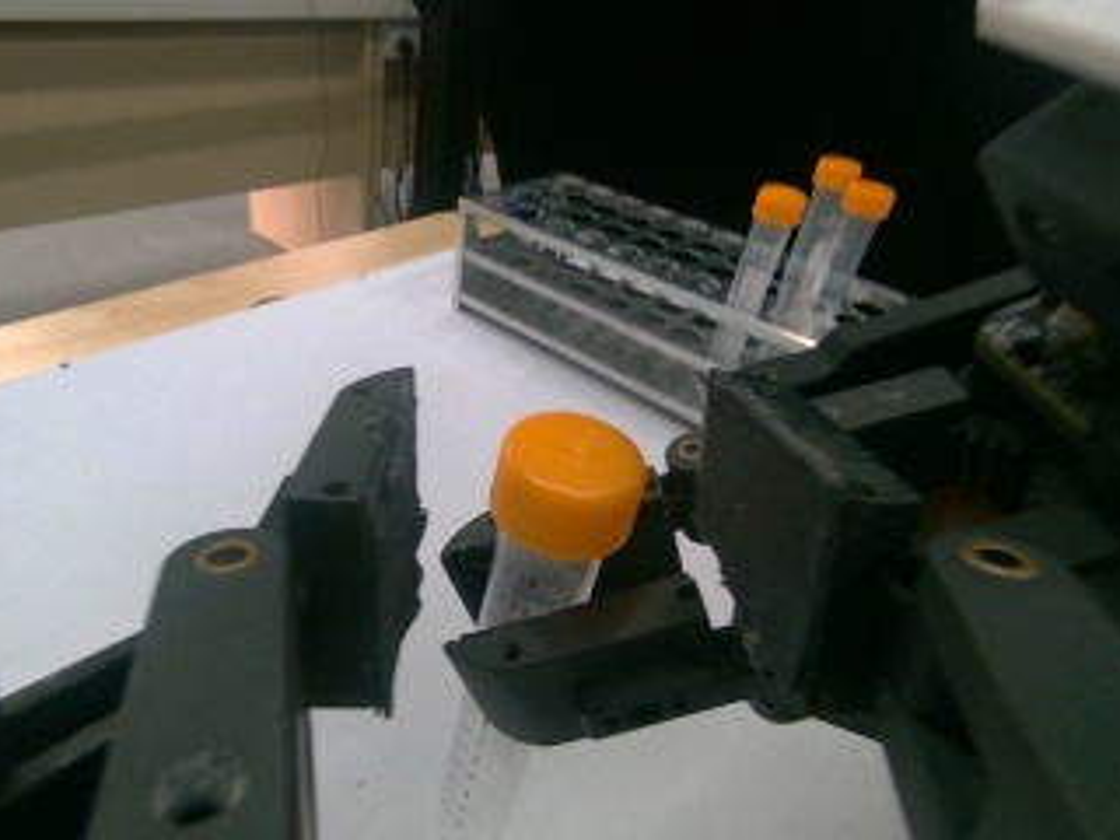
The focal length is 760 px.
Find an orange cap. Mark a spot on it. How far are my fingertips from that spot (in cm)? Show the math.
Where the fingertips would meet: at (549, 433), depth ≈ 11.2 cm
Orange cap: at (572, 470), depth ≈ 10.3 cm
Ahead = object depth - fingertip depth = 10.3 - 11.2 = -0.9 cm
Right of the fingertips ≈ 0.2 cm
Down from the fingertips ≈ 0.5 cm
Straight-line distance = √(ahead² + right² + down²) = √((-0.9)² + 0.2² + 0.5²) = 1.0 cm
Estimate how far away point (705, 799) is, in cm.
23.3
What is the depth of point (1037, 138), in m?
0.10
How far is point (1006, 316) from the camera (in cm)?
12.8
